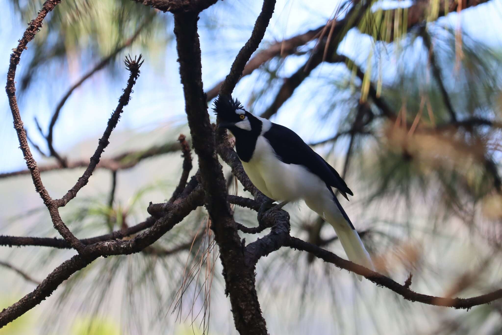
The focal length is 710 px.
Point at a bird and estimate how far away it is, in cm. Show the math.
Position in the image: (289, 170)
Opposite edges: (217, 98), (372, 264)
Size in pixels = √((372 - 217)² + (264 - 98)²) = 227 px
Real size ≈ 34.0 cm
Distance from the camera = focal length × real size / size in pixels = 710 × 34.0 / 227 = 106.3 cm
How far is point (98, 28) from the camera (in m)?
1.179
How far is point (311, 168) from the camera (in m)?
1.081
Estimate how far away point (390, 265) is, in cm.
104.8
